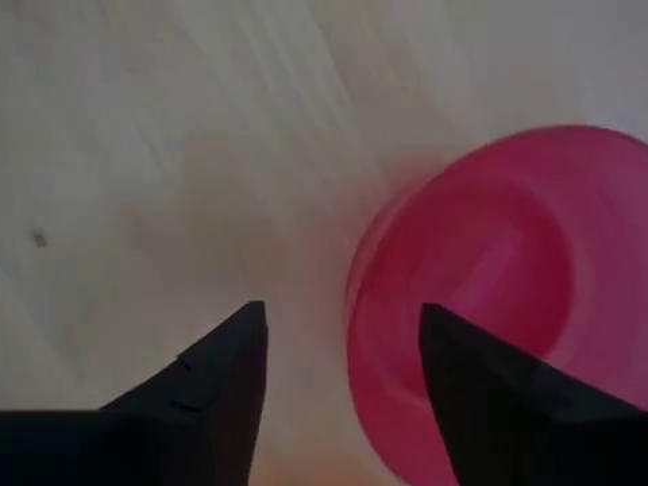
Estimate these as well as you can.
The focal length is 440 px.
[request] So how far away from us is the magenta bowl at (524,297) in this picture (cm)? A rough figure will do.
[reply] 18 cm.
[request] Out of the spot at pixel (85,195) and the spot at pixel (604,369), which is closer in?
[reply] The spot at pixel (85,195).
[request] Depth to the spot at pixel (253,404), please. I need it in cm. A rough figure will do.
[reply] 9 cm.
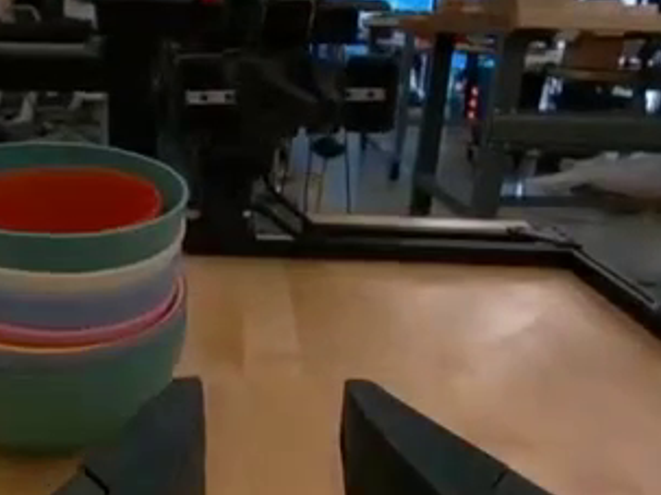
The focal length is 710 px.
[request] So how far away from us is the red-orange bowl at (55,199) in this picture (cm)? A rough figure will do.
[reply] 43 cm.
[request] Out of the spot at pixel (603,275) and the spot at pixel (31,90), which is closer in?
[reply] The spot at pixel (603,275).
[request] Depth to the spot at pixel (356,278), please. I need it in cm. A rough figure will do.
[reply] 72 cm.
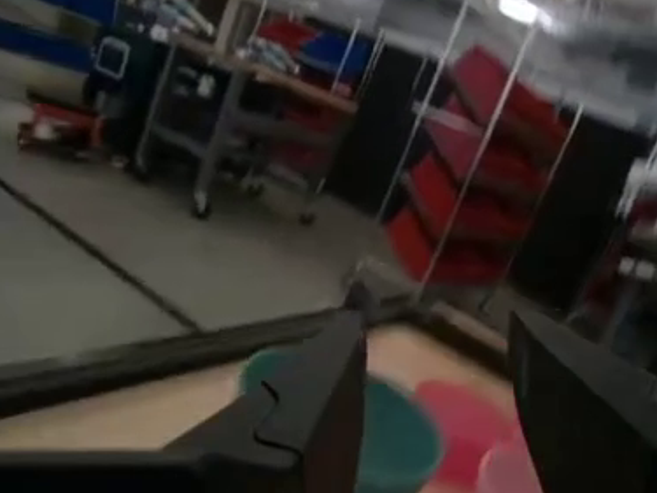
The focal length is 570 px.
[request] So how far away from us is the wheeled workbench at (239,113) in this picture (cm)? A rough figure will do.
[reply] 353 cm.
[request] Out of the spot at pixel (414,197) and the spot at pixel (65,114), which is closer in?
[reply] The spot at pixel (414,197).
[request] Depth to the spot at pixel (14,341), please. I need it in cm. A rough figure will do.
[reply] 180 cm.
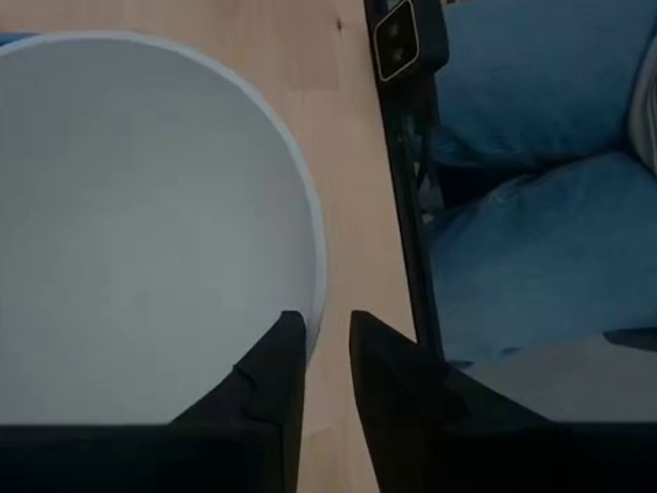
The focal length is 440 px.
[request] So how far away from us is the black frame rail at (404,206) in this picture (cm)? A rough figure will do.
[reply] 33 cm.
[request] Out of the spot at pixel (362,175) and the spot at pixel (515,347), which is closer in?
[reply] The spot at pixel (362,175).
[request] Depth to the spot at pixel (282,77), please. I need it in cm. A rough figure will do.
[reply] 31 cm.
